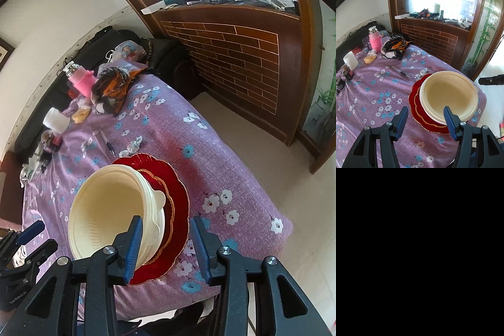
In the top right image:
How far is the red plate at (416, 107) from where the picture was taken in centimeters? Just the number.
=> 22.9
How far off is the purple floral cloth at (374, 93) from whoever took this picture in centimeters? Just the number.
=> 29.1
Can you tell me whether the spot at (408, 140) or the spot at (403, 89) is closer to the camera?
=> spot at (408, 140)
For this image, determine the depth of the spot at (445, 56). (in centimeters) Just the number.
=> 95.6
Work out how far the red plate at (416, 107) is from the purple floral cloth at (374, 93). (in centimeters) Just the number.
=> 19.1
